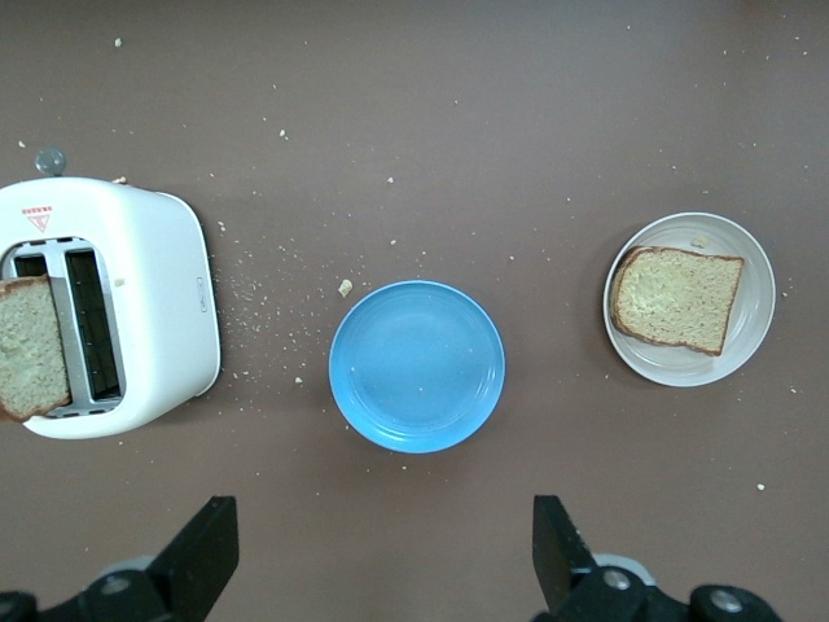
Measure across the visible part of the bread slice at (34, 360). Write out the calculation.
True size ≈ 10.9 cm
Opposite edges: (34, 276), (34, 414)
Size in pixels = 414 − 276 = 138 px
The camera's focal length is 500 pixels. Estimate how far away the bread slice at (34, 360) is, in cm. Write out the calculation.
Distance from the camera = focal length × true size / size in pixels = 500 × 10.9 / 138 = 39.5 cm
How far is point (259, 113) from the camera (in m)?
0.556
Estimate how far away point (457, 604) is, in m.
0.623
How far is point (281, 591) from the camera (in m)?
0.618
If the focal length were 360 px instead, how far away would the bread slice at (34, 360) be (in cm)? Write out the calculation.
Distance from the camera = focal length × true size / size in pixels = 360 × 10.9 / 138 = 28.4 cm
